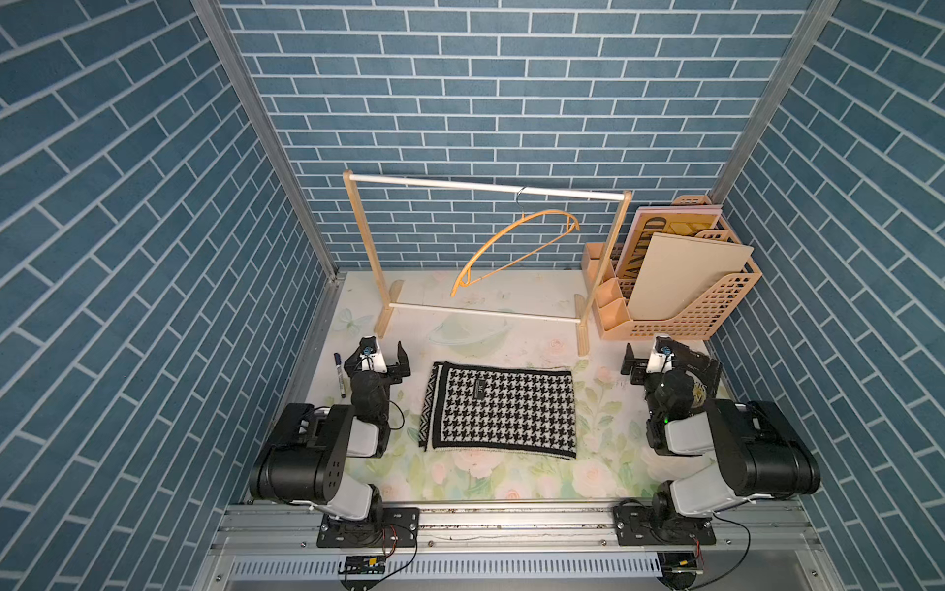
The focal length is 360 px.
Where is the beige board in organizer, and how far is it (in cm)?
(679, 266), 93.8 cm
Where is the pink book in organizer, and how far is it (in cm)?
(647, 221), 97.2 cm
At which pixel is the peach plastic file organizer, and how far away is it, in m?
(680, 279), 0.956 m
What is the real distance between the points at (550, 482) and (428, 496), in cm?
27.1
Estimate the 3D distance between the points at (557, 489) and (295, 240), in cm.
96.9
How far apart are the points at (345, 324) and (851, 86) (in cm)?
127.4
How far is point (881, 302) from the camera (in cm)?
61.7
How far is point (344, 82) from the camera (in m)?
0.823
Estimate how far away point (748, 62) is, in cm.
79.7
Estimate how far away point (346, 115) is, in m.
0.869
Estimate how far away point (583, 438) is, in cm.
88.0
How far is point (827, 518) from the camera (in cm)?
72.6
